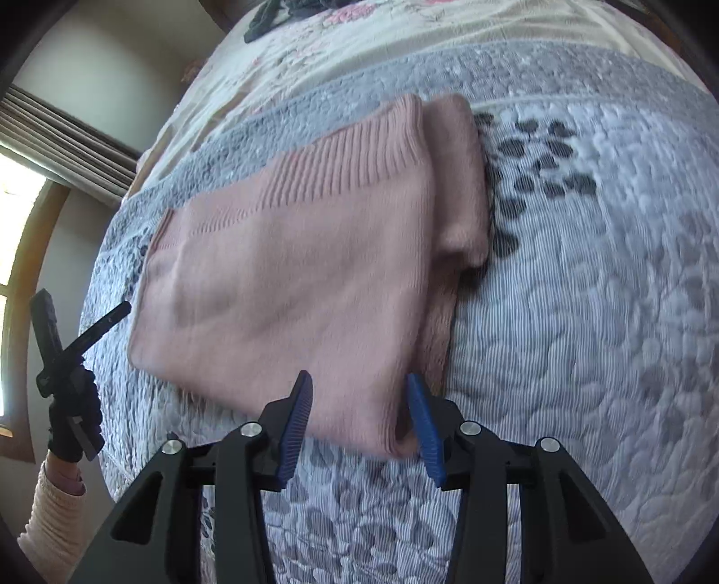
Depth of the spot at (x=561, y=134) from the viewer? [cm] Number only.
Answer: 14.0
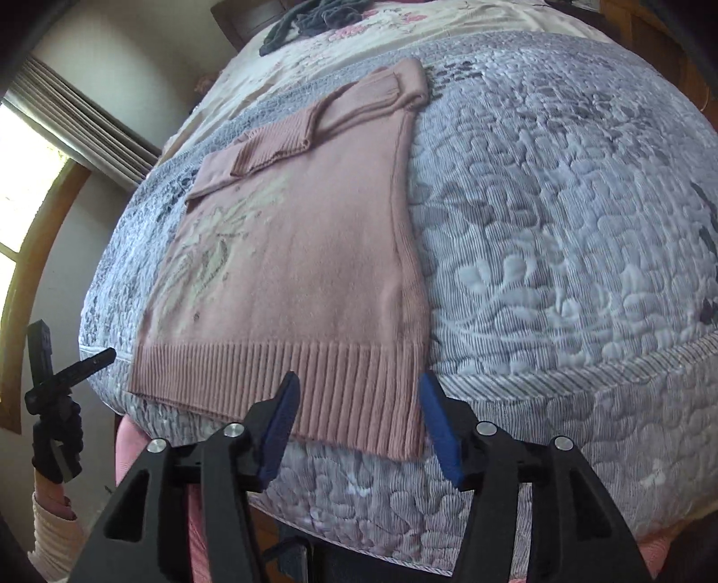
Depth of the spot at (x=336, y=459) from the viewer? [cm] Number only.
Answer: 18.9
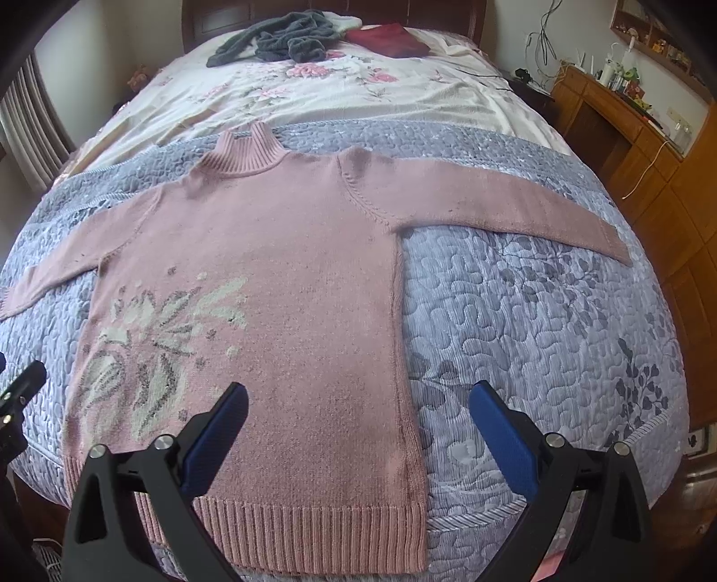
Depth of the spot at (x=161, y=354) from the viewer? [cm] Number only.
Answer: 23.9
